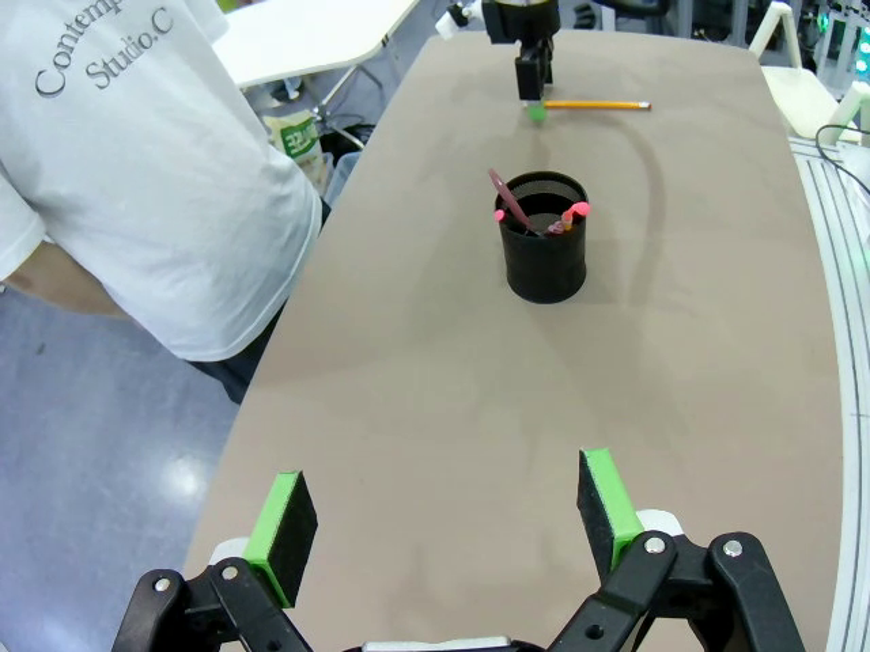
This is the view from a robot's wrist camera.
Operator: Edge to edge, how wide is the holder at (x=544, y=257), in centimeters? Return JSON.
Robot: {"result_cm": 7.3}
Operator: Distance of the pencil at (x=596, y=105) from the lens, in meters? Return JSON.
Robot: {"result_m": 0.612}
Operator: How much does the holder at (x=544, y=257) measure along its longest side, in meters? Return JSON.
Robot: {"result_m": 0.128}
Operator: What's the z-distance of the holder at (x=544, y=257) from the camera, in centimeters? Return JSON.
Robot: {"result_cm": 42.0}
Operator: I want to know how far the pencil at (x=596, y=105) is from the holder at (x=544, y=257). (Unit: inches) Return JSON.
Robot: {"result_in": 13.5}
